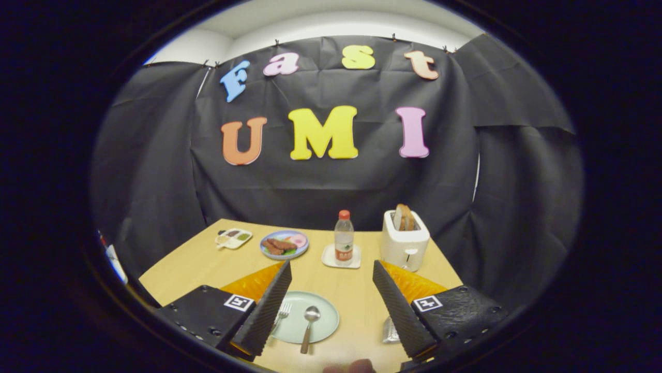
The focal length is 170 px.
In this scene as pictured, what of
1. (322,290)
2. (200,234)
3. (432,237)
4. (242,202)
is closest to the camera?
(322,290)

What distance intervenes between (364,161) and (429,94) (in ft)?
1.930

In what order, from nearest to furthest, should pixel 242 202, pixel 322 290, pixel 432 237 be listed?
1. pixel 322 290
2. pixel 432 237
3. pixel 242 202

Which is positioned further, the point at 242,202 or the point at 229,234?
the point at 242,202

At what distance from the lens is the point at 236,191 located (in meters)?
0.878

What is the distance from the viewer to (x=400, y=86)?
67.3cm

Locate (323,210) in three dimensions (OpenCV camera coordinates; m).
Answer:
(-0.064, 0.120, 0.866)

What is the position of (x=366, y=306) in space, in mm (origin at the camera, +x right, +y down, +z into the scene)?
(81, 353, 328)

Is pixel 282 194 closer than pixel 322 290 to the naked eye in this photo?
No

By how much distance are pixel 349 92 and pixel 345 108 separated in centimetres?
11.4

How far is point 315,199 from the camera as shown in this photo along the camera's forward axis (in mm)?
858

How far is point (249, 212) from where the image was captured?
2.963 feet

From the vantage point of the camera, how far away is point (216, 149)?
82.0 cm

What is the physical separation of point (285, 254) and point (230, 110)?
38.78 inches

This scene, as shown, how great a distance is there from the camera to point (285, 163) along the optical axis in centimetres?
83.0

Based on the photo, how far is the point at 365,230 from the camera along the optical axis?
34.34 inches

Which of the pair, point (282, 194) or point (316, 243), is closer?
point (316, 243)

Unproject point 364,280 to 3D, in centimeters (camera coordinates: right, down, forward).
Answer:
(8.9, 31.8, 44.1)

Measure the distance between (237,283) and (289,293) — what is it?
361 mm

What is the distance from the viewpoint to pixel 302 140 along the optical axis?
80.1 cm

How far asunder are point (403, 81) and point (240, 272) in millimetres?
1250

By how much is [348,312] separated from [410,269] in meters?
0.236

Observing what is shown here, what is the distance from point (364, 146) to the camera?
781 mm
